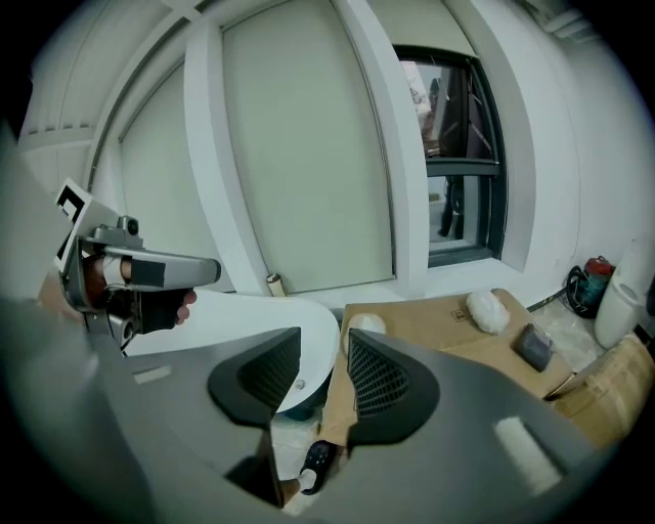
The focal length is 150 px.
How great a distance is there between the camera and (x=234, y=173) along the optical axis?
0.738 meters

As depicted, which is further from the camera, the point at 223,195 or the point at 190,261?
the point at 223,195

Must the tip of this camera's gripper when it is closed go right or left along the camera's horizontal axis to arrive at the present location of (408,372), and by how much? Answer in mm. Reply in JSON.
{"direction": "right", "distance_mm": 39}

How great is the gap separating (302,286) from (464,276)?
105.0 centimetres

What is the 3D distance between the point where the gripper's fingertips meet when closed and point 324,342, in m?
0.573

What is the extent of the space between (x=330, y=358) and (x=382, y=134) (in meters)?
0.987

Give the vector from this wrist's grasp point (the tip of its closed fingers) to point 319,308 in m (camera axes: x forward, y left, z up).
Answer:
(0.629, 0.030, -0.195)

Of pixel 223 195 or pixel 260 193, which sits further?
pixel 260 193

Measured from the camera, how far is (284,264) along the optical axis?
0.980 meters

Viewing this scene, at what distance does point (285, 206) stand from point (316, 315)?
0.613 metres

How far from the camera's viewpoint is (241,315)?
2.830ft

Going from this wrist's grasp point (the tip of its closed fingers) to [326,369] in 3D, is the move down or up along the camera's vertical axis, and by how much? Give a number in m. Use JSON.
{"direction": "down", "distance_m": 0.321}

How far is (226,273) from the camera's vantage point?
3.305ft

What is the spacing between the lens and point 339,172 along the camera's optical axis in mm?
717

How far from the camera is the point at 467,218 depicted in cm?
89.4

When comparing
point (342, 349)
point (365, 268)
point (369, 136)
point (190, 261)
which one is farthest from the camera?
point (365, 268)

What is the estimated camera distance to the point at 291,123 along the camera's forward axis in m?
0.639

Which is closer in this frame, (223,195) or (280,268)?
(223,195)

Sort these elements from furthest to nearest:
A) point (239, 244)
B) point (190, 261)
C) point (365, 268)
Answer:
1. point (365, 268)
2. point (239, 244)
3. point (190, 261)

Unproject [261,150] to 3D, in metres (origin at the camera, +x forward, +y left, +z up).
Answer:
(0.716, 0.364, 0.595)

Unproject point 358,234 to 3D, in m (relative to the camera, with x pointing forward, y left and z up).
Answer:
(0.831, -0.173, 0.128)

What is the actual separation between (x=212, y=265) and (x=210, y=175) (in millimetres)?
856

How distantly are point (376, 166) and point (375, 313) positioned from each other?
683mm

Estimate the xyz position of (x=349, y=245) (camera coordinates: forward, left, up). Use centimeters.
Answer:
(86.2, -12.6, 7.4)

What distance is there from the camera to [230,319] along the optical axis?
867 mm

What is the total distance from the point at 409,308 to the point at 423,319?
0.072 m

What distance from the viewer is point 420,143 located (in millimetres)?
457
